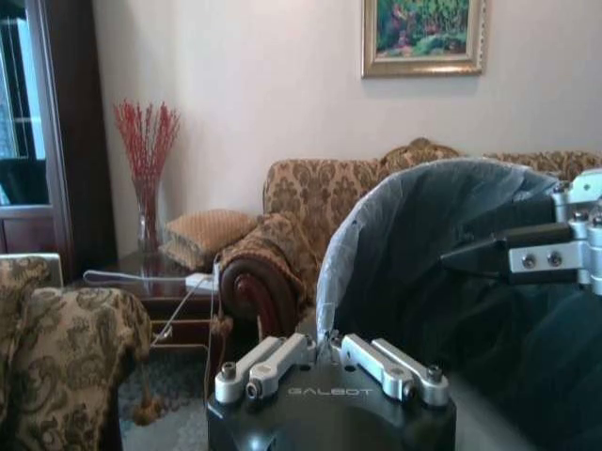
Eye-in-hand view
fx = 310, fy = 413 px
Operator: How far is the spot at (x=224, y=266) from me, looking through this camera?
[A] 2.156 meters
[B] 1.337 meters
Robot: B
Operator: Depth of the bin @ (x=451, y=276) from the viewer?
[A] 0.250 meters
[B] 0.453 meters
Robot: A
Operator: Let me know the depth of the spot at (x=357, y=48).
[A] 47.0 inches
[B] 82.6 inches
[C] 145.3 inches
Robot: B
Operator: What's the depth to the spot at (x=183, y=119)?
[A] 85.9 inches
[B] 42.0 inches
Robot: A
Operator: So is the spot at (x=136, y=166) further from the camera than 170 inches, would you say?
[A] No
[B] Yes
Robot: A
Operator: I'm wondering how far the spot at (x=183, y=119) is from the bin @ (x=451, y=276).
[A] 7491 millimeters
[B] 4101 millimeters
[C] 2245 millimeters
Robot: C
